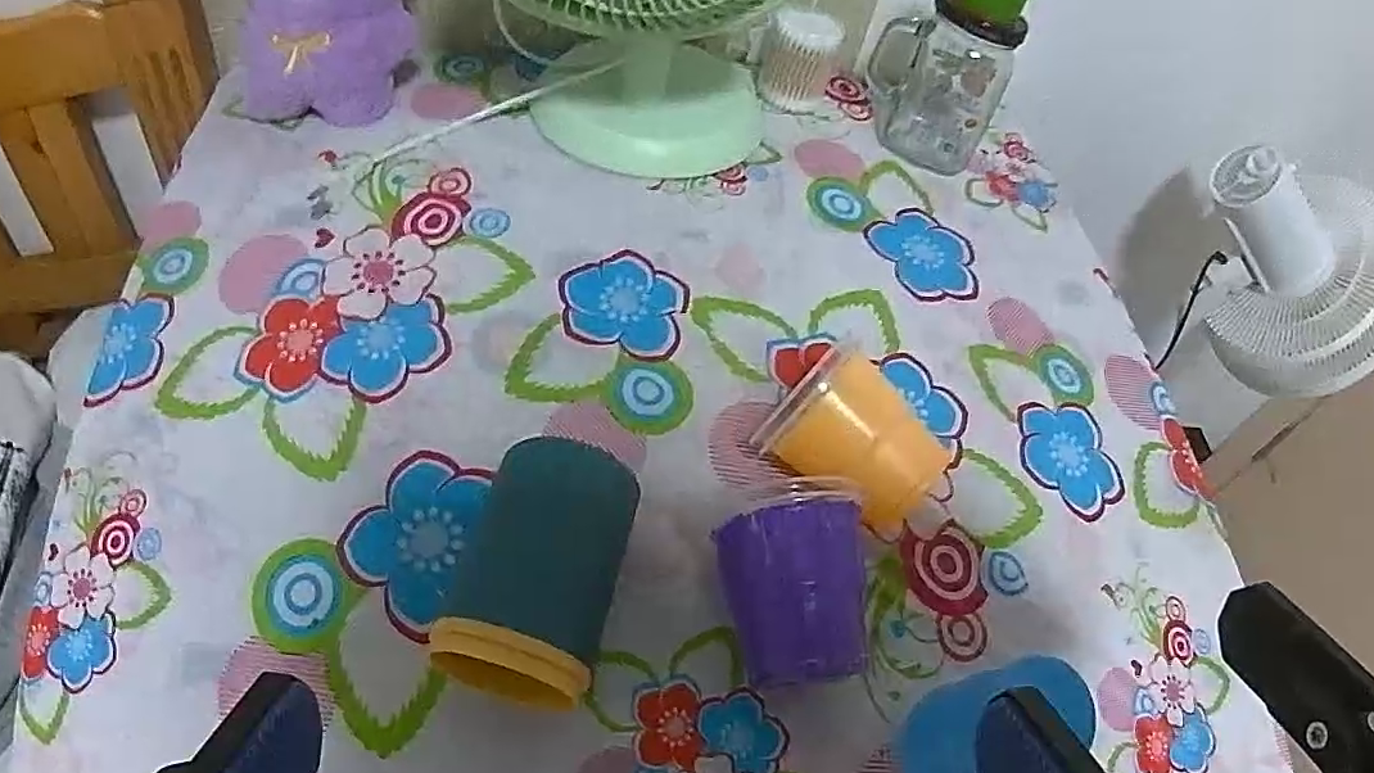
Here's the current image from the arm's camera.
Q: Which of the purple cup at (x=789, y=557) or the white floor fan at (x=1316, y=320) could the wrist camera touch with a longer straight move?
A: The white floor fan.
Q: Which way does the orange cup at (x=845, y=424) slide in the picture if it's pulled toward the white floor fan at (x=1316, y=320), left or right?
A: Right.
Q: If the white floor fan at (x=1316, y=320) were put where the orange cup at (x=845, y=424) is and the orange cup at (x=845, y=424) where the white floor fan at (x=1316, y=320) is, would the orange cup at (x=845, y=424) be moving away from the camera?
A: Yes.
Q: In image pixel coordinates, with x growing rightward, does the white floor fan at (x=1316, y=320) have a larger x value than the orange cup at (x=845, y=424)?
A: Yes.
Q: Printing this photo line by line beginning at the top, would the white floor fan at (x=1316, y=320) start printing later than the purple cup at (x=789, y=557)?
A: No.
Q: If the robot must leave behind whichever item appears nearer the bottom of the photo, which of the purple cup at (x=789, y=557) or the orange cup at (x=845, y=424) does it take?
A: The orange cup.
